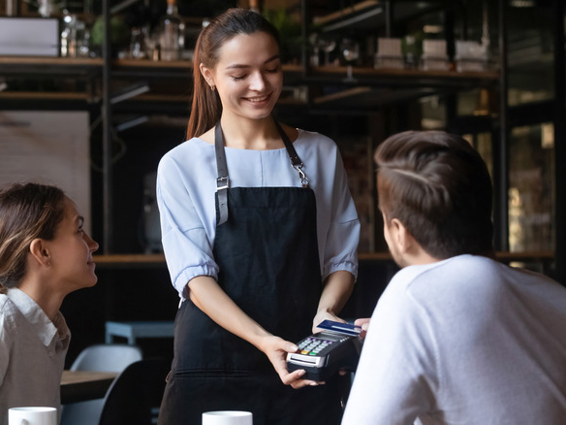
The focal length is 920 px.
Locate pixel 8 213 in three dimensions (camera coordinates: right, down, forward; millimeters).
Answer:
(-538, 3, 1792)

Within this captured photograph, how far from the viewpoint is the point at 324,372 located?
1.43m

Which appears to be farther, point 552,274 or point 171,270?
point 552,274

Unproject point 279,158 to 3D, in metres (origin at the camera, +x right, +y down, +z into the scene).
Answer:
(-0.01, -0.11, 1.94)

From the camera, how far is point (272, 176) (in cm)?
192

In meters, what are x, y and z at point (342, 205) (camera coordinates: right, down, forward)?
(0.13, -0.02, 1.99)

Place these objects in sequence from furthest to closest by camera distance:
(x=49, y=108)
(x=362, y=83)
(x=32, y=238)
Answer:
1. (x=49, y=108)
2. (x=362, y=83)
3. (x=32, y=238)

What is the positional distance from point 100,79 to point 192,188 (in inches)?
163

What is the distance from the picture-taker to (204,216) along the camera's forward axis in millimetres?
1888

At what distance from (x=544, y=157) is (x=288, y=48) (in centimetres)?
244

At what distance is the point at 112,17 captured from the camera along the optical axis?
555 cm

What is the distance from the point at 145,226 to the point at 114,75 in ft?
8.31

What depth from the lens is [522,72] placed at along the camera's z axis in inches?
289

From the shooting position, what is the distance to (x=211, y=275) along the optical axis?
1827mm

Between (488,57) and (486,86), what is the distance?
0.88 feet

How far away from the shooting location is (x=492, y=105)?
21.3ft

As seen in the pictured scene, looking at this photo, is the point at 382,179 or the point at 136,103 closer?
the point at 382,179

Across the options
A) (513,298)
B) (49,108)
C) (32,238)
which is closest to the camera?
(513,298)

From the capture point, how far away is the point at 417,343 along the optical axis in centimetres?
103

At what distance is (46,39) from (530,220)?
402 cm

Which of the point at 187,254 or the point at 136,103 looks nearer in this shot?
the point at 187,254

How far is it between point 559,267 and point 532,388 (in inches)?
237

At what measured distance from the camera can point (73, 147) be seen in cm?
723
